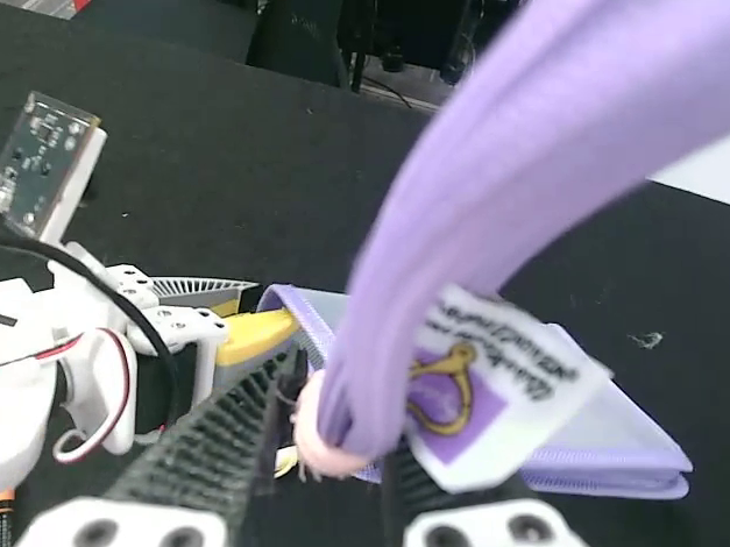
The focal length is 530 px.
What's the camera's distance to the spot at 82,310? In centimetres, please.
About 21.9 cm from the camera.
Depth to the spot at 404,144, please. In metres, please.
0.444 m or so.
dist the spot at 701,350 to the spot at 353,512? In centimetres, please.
Best guess: 26.0 cm.
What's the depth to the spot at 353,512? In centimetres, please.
Roughly 28.6 cm.
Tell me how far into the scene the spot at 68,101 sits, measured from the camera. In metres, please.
Approximately 0.427 m.
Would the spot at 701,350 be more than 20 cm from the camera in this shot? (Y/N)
Y
